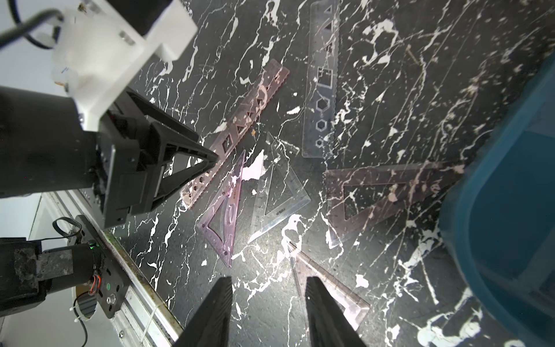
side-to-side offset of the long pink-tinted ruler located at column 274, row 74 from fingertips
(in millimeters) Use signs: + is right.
4
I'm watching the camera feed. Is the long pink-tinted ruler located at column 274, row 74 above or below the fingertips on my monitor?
above
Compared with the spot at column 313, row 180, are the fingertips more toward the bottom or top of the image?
bottom
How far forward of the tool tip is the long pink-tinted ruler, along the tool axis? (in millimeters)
193
